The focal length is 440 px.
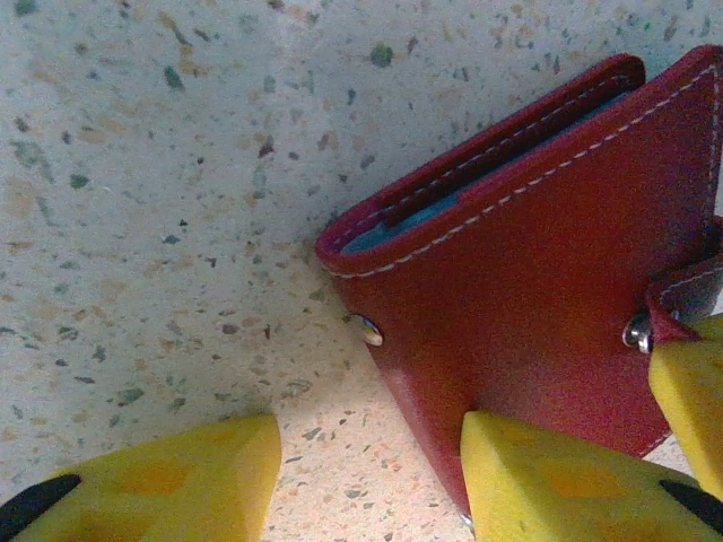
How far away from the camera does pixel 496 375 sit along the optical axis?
8.7cm

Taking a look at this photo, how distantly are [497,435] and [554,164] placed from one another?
46 mm

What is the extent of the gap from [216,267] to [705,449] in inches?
3.60

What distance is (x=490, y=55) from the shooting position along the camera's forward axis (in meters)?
0.075

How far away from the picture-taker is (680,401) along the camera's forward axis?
0.273 ft

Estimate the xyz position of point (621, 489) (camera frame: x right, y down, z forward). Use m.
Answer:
(0.036, 0.030, 0.060)

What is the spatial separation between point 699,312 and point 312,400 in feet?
0.301

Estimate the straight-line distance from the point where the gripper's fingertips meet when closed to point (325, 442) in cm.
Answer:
1.1

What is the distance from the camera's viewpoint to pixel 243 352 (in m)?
0.080

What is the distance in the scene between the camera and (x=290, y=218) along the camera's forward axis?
7.3cm

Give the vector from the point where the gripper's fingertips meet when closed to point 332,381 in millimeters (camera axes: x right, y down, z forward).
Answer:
(-7, -11, -2)

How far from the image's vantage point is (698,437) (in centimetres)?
7.9

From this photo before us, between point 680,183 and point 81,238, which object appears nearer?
point 81,238

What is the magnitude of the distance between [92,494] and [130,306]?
0.087 ft

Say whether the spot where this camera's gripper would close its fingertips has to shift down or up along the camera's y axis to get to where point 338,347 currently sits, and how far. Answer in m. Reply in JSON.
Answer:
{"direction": "up", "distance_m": 0.019}

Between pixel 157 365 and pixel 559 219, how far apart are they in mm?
73

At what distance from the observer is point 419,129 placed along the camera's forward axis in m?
0.075

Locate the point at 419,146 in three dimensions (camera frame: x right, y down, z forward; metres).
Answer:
(0.010, -0.022, 0.077)

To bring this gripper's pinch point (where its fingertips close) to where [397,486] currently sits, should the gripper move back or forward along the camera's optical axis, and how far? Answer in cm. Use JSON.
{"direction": "forward", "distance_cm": 2.1}

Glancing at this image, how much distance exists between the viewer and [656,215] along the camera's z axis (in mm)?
85

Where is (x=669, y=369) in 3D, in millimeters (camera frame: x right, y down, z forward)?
(61, 20, 86)

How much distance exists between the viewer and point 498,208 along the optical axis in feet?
0.227

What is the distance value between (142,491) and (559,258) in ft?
0.256
